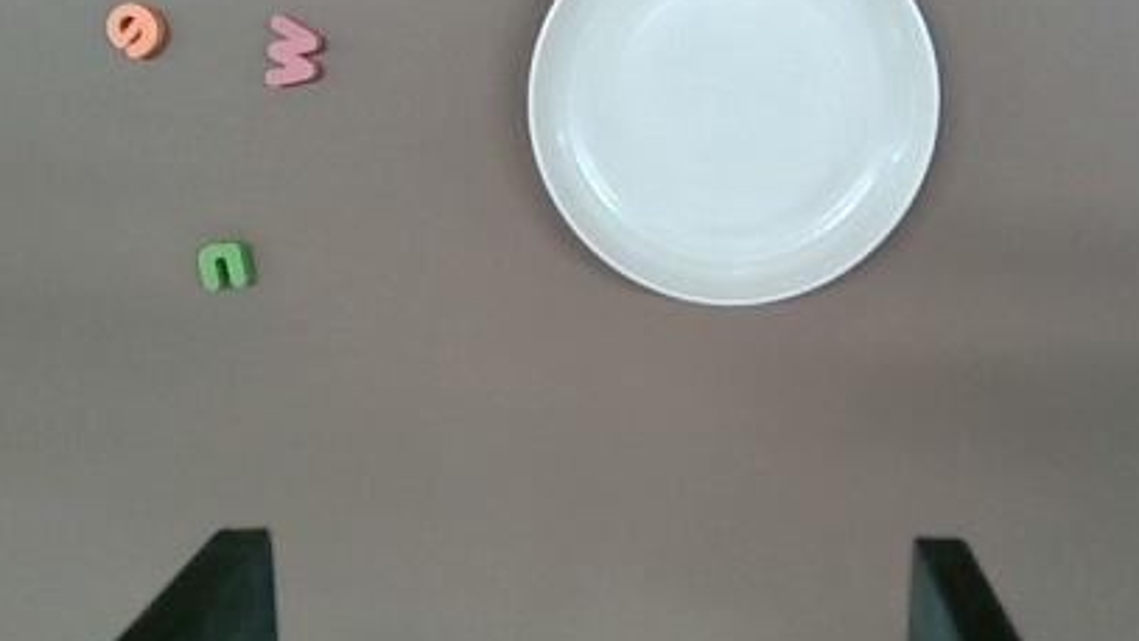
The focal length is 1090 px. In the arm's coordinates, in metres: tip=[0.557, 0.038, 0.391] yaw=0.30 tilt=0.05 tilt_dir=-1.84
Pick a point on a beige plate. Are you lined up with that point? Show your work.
Beige plate: at (731, 102)
Where the gripper would land: (663, 165)
Gap right in the picture: about 0.035 m
Gap up in the picture: about 0.031 m
Picture right, in the arm's axes = (cos(yaw), sin(yaw)) = (cos(0.30), sin(0.30)) = (0.955, 0.296)
Picture up, in the arm's axes = (-sin(yaw), cos(yaw)) = (-0.296, 0.955)
Move = gap right * picture right + gap up * picture up = 0.035 * (0.955, 0.296) + 0.031 * (-0.296, 0.955) = (0.024, 0.040) m
Target = tip + move = (0.557, 0.038) + (0.024, 0.040) = (0.581, 0.078) m
Distance to move = sqrt(0.024^2 + 0.040^2) = 0.047 m
Lined up (within 0.02 m)? 0.047 >= 0.02, so no
